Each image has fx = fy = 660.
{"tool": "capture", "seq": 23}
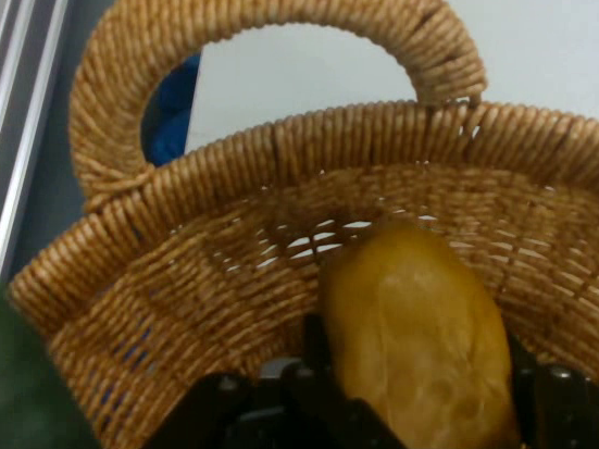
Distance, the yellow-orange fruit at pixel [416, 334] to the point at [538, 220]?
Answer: Approximately 6.6 centimetres
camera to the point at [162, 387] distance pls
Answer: Approximately 20.9 centimetres
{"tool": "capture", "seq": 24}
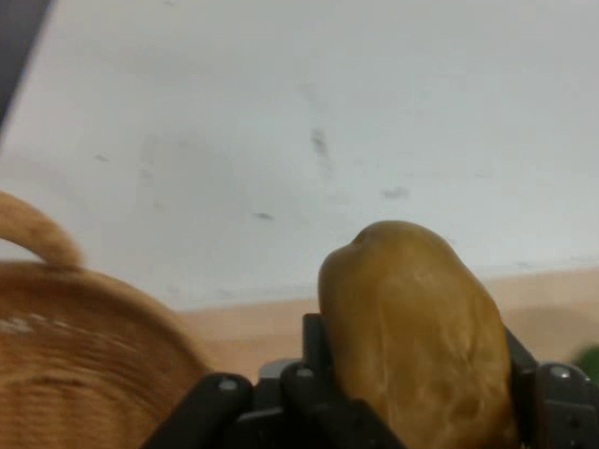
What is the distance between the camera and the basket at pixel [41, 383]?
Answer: Approximately 35.0 centimetres
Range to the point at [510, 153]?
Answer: Approximately 41.7 centimetres
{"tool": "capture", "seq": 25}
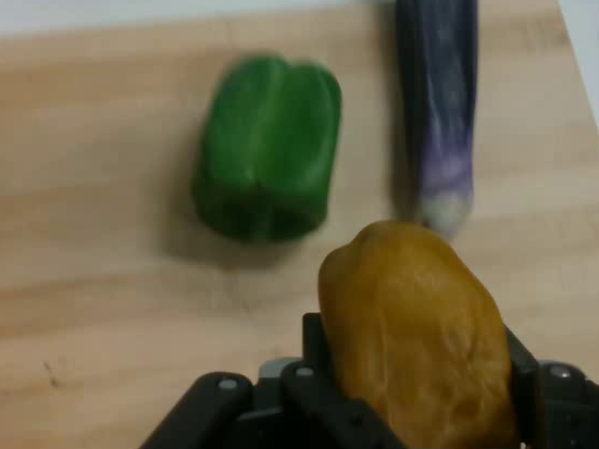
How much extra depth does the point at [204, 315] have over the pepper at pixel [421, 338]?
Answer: Approximately 17.9 centimetres
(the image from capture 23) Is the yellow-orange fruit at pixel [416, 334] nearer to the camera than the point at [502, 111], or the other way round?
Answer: The yellow-orange fruit at pixel [416, 334]
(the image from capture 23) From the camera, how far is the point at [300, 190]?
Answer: Approximately 18.6 centimetres
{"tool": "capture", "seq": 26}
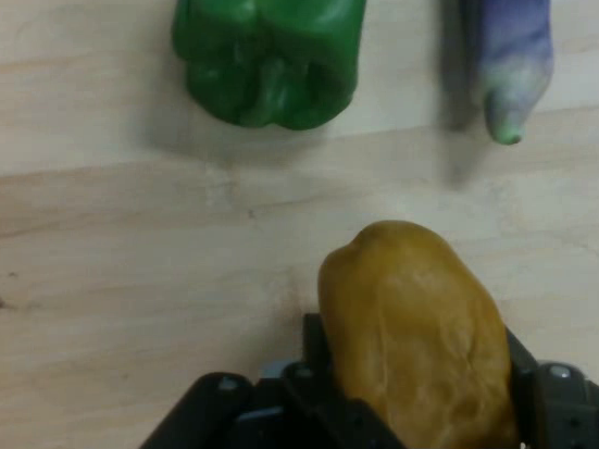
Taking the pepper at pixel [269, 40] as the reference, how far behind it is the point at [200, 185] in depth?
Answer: Approximately 4.0 centimetres
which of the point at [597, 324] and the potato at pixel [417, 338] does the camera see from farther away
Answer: The point at [597, 324]
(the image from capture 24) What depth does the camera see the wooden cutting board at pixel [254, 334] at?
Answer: Approximately 37.9 centimetres
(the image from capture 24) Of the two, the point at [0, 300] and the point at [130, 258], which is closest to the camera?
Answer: The point at [0, 300]
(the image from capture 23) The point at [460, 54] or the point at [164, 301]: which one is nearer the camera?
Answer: The point at [460, 54]
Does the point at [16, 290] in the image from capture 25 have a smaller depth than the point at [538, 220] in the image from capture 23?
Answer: No
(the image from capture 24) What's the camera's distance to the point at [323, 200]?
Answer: Approximately 40.9 centimetres
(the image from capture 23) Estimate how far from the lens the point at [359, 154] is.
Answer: Approximately 17.7 centimetres
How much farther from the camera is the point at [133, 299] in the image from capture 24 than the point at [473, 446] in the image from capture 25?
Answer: 17.8 centimetres
